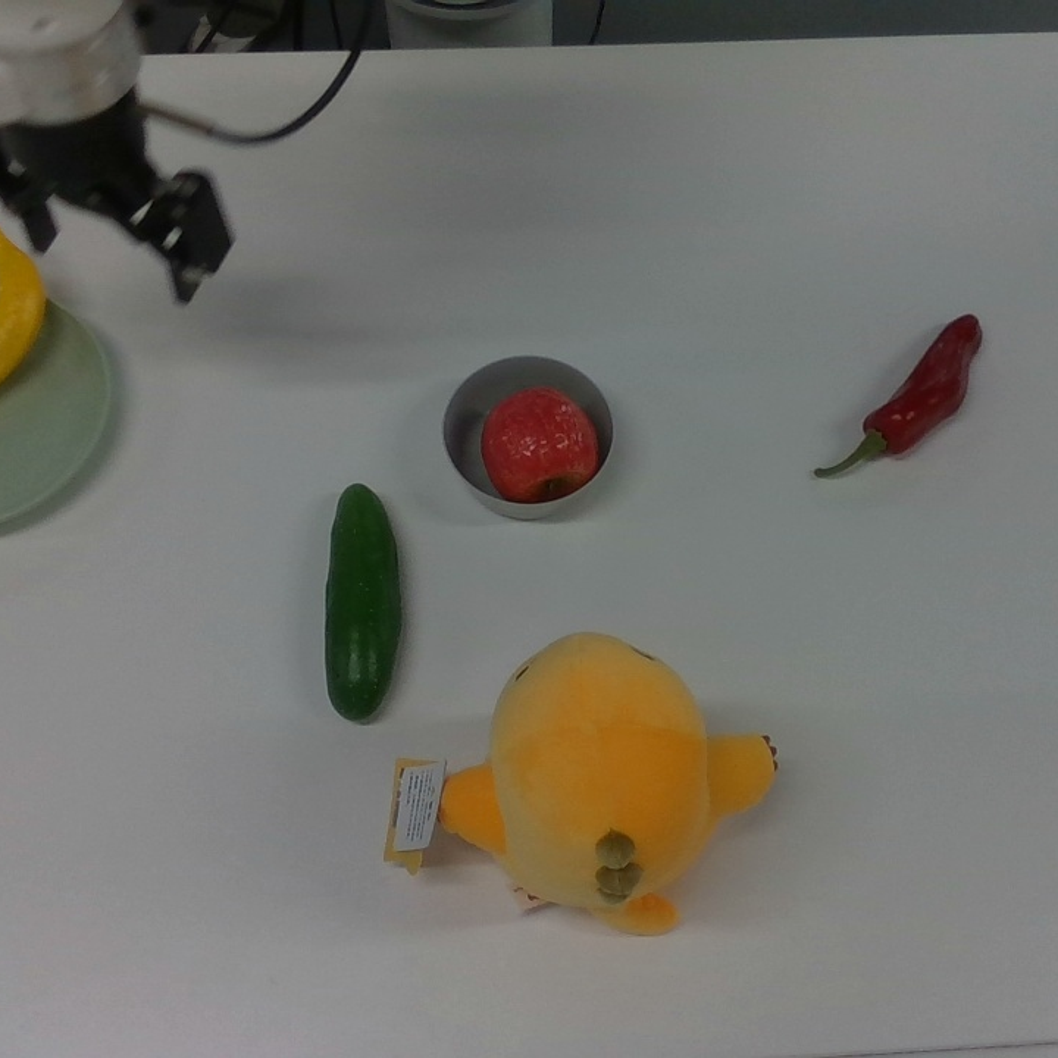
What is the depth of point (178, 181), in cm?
71.1
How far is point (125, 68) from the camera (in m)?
0.64
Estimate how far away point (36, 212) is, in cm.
77.3
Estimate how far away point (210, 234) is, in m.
0.75
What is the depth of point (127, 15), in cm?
62.1
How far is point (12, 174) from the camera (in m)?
0.76
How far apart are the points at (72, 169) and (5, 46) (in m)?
0.09
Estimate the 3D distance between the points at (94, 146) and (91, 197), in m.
0.05
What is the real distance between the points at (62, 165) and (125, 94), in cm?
4.8
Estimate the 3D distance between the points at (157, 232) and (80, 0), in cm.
17.1
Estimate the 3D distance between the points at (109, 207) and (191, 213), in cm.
4.8
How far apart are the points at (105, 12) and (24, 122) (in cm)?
8.0
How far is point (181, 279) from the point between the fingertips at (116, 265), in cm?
5.5
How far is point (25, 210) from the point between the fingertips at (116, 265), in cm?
6.2
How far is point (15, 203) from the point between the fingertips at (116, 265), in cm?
6.8
